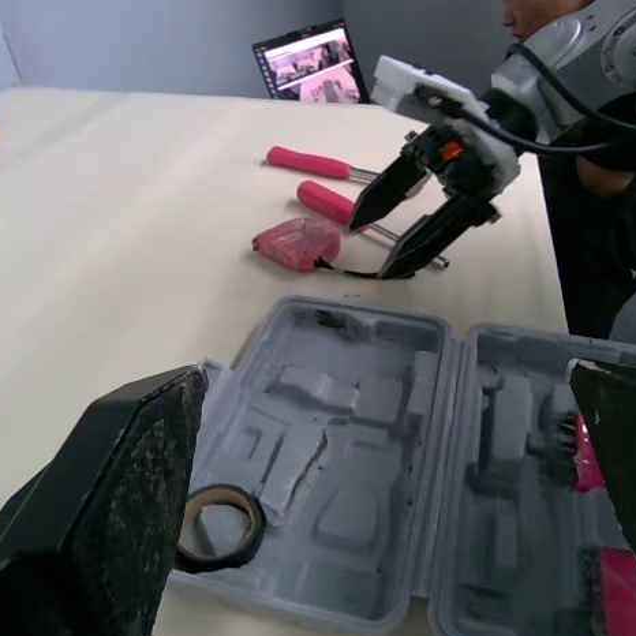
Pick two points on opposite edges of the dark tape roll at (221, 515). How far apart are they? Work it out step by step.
True size ≈ 3.6 cm
Edges: (221, 485), (221, 568)
Size in pixels = 568 - 485 = 83 px
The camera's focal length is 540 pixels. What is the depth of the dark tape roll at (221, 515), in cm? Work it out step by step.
Depth = focal length * true size / size in pixels = 540 * 3.6 / 83 = 23.4 cm
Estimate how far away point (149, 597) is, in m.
0.072
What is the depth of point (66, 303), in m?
0.383
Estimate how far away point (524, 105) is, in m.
0.310
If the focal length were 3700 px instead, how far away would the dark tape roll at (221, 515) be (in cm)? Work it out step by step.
Depth = focal length * true size / size in pixels = 3700 * 3.6 / 83 = 160.5 cm
